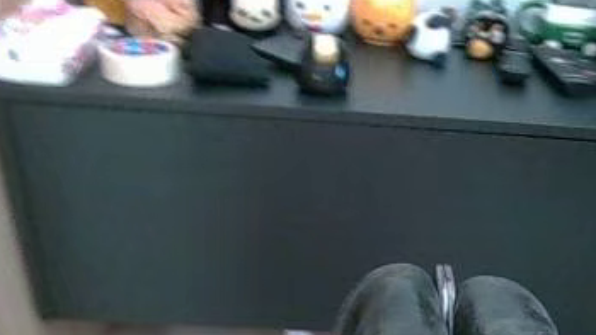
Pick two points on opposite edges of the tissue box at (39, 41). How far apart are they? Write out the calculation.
Real span ≈ 8.5 cm
Endpoints: (39, 9), (39, 84)
Span in the image = 84 − 9 = 75 px
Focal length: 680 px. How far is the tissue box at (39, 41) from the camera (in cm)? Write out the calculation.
Depth = focal length × real span ÷ span in the image = 680 × 8.5 ÷ 75 = 77.1 cm
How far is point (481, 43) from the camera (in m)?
1.008
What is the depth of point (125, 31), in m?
0.965
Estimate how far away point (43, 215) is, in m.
0.855
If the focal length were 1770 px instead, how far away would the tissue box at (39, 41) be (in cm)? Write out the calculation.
Depth = focal length × real span ÷ span in the image = 1770 × 8.5 ÷ 75 = 200.6 cm
